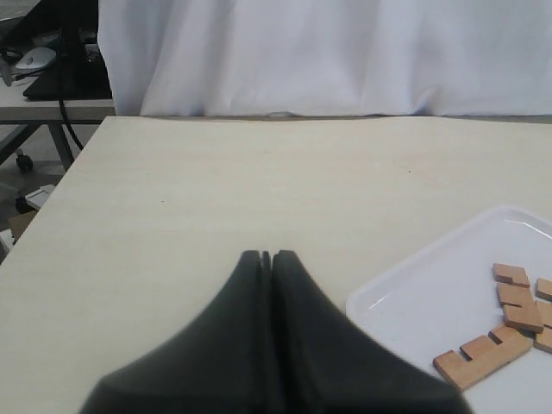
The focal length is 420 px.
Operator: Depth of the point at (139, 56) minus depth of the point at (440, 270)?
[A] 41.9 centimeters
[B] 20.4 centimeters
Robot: [B]
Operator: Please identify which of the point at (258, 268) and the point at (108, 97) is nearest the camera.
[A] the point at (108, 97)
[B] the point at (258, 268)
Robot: [B]
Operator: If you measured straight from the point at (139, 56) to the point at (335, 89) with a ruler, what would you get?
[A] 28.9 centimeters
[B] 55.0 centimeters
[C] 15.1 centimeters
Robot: [A]
